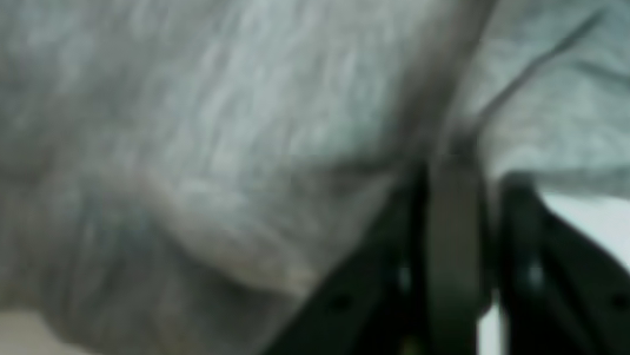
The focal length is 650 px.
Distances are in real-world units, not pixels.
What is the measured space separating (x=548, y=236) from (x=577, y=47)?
0.041m

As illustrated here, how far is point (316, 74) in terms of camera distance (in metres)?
0.135

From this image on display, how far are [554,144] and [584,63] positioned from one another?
0.017 metres

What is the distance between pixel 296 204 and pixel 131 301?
1.51 inches

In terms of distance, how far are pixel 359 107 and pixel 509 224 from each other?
0.048 metres

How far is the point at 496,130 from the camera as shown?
0.112 meters

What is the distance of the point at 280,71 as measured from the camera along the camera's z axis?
137 millimetres

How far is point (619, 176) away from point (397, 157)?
0.044 meters

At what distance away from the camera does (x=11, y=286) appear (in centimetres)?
14.8

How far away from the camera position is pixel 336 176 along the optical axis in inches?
5.23

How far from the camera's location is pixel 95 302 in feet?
0.464

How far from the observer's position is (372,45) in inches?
5.22

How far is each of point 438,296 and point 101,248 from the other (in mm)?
77

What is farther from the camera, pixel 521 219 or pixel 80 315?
pixel 80 315

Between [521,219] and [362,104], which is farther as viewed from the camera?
[362,104]

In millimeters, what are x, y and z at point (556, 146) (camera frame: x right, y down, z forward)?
(43, -6, 111)

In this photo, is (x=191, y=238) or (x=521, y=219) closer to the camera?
(x=521, y=219)

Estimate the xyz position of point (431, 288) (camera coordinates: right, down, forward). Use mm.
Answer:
(17, 16, 91)

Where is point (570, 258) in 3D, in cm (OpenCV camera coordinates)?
(3.6, 1.1, 8.6)

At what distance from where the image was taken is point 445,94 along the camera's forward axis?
5.08 inches

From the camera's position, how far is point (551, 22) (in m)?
0.114
